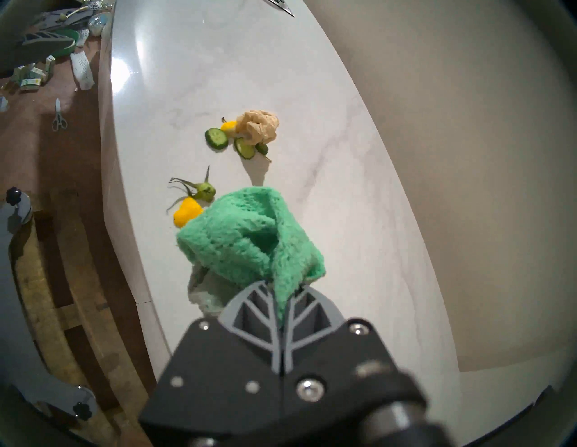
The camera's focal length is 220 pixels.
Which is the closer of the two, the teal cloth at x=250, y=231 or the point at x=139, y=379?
teal cloth at x=250, y=231
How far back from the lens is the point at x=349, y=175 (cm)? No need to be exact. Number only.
47
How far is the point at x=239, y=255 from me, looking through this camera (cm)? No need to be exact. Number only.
10
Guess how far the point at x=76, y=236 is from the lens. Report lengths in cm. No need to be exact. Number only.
67
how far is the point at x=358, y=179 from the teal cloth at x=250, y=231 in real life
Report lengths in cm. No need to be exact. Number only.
46
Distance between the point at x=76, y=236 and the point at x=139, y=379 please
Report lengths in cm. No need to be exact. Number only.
56
